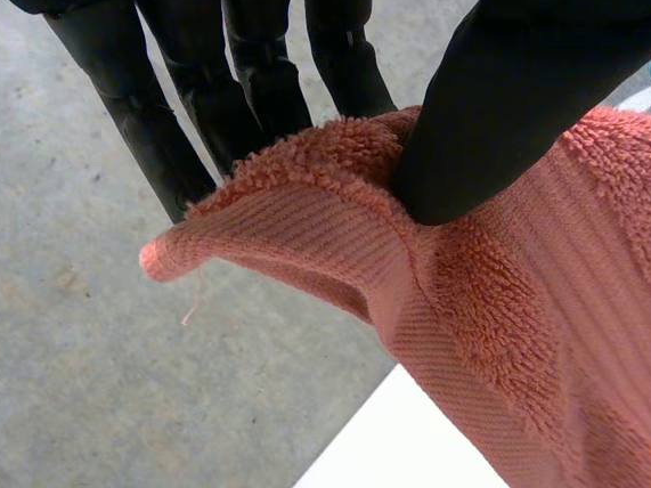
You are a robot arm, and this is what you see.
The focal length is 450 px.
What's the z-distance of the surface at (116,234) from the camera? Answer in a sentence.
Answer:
The surface at (116,234) lies at roughly 60.2 cm from the camera.
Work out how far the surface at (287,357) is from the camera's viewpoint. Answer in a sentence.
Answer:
From the viewpoint of this photo, the surface at (287,357) is 63.5 cm away.
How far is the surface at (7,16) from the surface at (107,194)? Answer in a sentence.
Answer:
The vector from the surface at (7,16) to the surface at (107,194) has a length of 28.7 cm.
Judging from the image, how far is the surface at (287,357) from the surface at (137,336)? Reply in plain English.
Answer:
Straight-line distance, the surface at (287,357) to the surface at (137,336): 20.4 cm.
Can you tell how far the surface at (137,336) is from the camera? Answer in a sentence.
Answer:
The camera sees the surface at (137,336) at a depth of 58.9 cm.
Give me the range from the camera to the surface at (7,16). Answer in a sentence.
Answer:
The camera is separated from the surface at (7,16) by 60.7 cm.
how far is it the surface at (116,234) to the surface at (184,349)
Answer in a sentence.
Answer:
The 3D distance between the surface at (116,234) and the surface at (184,349) comes to 18.1 cm.
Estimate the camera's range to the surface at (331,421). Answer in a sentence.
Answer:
The range from the camera to the surface at (331,421) is 63.6 cm.
